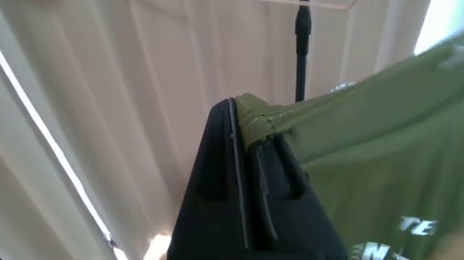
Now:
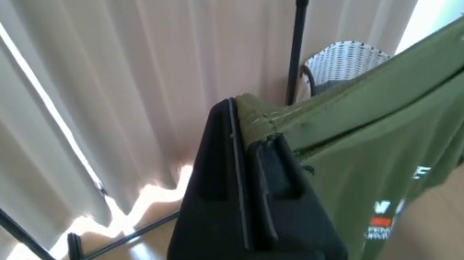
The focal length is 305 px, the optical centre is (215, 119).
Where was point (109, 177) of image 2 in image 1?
[118, 228]
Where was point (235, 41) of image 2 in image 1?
[240, 89]
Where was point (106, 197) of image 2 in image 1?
[115, 249]
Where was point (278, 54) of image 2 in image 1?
[284, 99]
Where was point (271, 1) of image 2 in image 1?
[273, 50]
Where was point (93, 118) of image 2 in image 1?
[103, 168]
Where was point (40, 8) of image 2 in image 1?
[55, 66]
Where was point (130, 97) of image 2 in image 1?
[139, 146]
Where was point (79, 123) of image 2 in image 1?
[89, 173]
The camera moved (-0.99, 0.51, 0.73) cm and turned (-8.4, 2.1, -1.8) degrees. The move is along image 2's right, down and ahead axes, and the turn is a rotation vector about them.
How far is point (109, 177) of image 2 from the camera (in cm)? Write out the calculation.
Same point in image 1: (118, 228)
Lens distortion: small
Without the rotation = (118, 228) rotated by (8.4, -2.1, 1.8) degrees = (107, 178)
Disparity in x = 107 - 109 = -2 px, too small to triangulate
Estimated depth ≈ 95.8 cm
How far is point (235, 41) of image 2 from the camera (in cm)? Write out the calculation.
Same point in image 1: (240, 89)
Lens distortion: small
Without the rotation = (240, 89) rotated by (8.4, -2.1, 1.8) degrees = (231, 44)
Disparity in x = 231 - 235 = -4 px, too small to triangulate
Estimated depth ≈ 88.8 cm
